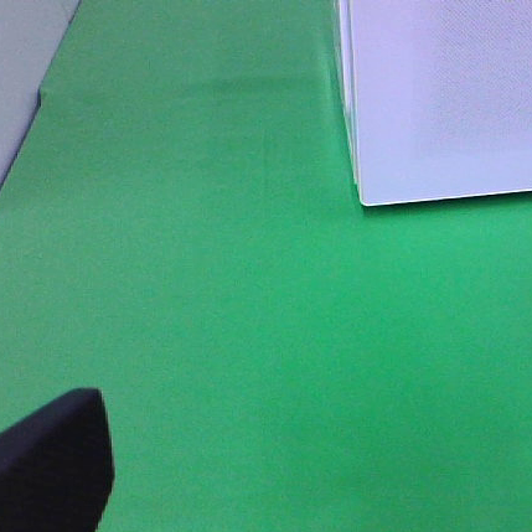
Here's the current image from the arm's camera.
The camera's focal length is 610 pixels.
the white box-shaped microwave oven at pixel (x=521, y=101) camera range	50.5cm
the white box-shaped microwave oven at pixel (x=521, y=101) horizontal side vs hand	right
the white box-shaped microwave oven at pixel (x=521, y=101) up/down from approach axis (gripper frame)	2.4cm up
